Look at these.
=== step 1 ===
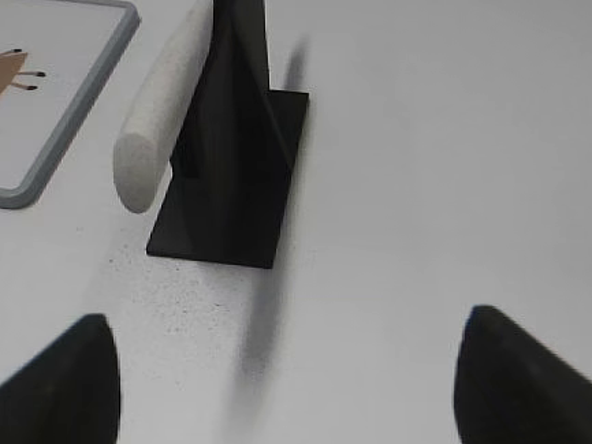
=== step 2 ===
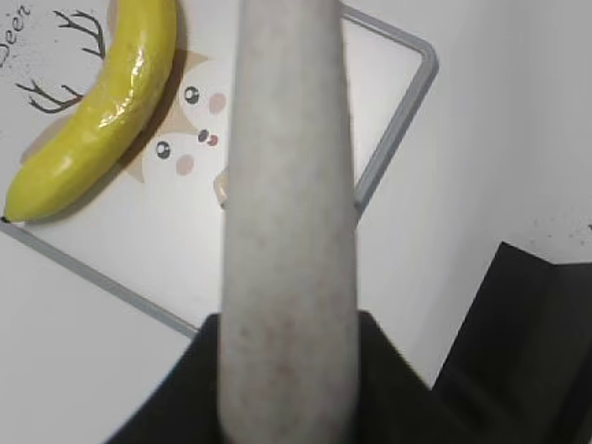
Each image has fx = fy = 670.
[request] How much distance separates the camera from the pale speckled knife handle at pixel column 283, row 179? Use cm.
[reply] 8.4
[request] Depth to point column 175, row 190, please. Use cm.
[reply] 41.7
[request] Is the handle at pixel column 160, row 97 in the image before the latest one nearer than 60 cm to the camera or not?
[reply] yes
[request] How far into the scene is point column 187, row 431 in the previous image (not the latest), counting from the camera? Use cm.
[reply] 33.8
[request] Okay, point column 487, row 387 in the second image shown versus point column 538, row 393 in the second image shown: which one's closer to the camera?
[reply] point column 538, row 393 in the second image shown
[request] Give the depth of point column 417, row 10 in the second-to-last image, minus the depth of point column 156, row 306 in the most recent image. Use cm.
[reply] 14.0
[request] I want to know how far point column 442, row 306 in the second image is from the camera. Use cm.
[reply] 39.1
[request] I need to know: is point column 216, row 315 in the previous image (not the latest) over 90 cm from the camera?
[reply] no
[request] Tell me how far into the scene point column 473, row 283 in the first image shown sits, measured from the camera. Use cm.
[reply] 38.8
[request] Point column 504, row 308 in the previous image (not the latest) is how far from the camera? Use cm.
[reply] 37.7
